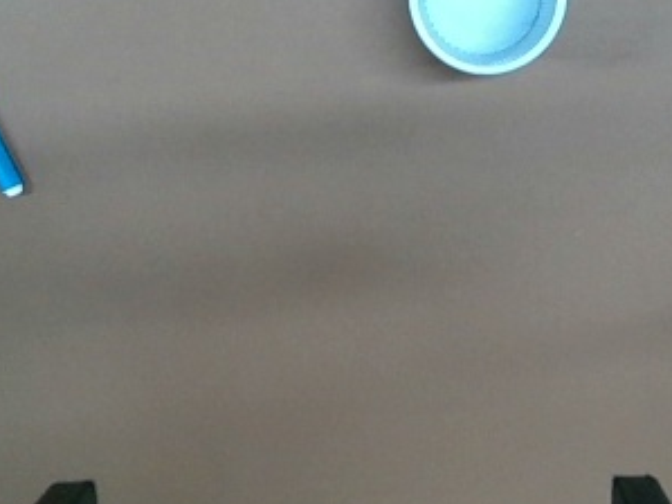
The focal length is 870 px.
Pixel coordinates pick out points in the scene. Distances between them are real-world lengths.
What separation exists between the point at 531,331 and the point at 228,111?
273 mm

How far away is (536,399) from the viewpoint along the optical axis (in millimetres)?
657

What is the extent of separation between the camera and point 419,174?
0.616m

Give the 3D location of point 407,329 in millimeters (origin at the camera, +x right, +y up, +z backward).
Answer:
(54, -57, -653)

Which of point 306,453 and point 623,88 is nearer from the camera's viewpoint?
point 623,88

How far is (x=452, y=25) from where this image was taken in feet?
1.849

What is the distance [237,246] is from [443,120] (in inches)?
7.01

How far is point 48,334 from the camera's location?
693 millimetres

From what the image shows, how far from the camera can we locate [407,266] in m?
0.638

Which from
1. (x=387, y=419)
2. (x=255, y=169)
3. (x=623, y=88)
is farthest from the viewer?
(x=387, y=419)

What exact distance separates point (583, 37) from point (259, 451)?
1.303 ft

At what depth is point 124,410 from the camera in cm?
70.5

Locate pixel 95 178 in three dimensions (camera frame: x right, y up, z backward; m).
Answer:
(-0.174, 0.054, -0.649)

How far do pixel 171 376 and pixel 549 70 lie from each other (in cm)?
36.5

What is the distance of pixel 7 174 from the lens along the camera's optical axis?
0.648 meters

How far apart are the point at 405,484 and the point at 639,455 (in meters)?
0.181

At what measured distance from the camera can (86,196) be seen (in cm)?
65.4

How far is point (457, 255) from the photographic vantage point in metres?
0.630

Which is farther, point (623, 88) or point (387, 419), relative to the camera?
point (387, 419)

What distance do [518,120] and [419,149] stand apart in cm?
7.2

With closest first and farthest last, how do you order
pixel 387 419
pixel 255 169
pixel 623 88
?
1. pixel 623 88
2. pixel 255 169
3. pixel 387 419

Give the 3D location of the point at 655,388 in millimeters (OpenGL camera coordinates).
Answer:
(239, -102, -641)
